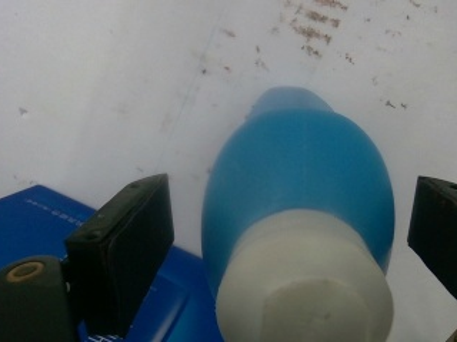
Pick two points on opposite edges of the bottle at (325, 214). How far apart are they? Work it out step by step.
Physical size: about 4.1 cm
Edges: (203, 214), (393, 214)
Apparent size = 393 - 203 = 190 px
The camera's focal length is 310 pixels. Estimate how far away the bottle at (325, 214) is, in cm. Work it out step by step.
Depth = focal length * physical size / apparent size = 310 * 4.1 / 190 = 6.7 cm
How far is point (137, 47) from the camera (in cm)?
22.6
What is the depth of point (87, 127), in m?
0.245
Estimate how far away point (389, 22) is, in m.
0.211
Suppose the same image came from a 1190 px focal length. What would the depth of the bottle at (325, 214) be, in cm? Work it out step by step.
Depth = focal length * physical size / apparent size = 1190 * 4.1 / 190 = 25.7 cm
